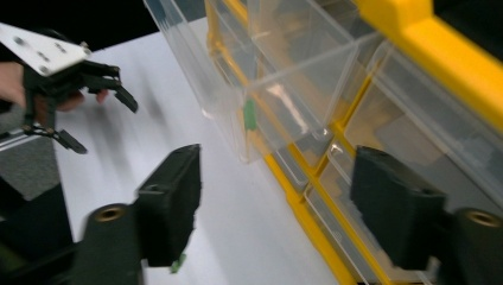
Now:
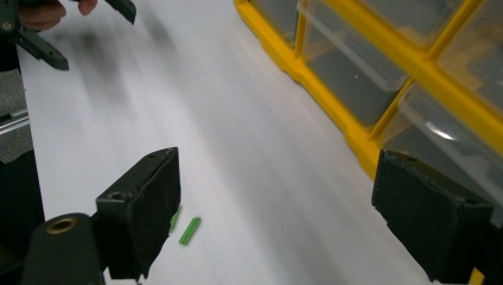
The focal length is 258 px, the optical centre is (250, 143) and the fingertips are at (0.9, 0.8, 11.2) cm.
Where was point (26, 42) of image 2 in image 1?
[61, 139]
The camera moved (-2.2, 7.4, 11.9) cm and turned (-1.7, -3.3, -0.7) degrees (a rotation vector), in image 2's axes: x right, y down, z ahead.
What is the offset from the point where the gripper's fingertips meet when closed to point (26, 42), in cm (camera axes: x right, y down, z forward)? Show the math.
Match in image 1: (61, 139)
Lens distortion: small
Corrected for the turn = (61, 139) rotated by (1.7, 3.3, 0.7) degrees = (83, 130)
Disparity in y = 130 − 42 = 88 px
Pixels from centre = 130 − 143 = -13 px
Depth = (focal length × move down − pixels from centre × move ahead) ÷ disparity = (258 × 7.4 − (-13) × 11.9) ÷ 88 = (1909.2 − (-154.7)) ÷ 88 = 2063.9 ÷ 88 = 23.5 cm
Right of the camera ≈ -20.6 cm
Down from the camera ≈ -9.2 cm
From the fingertips = (right, down, depth) − fingertips = (-20.6, -9.2, 23.5) − (0.9, 0.8, 11.2) = (-21.5, -10.0, 12.3) cm
Is that point where the fingertips would close? no
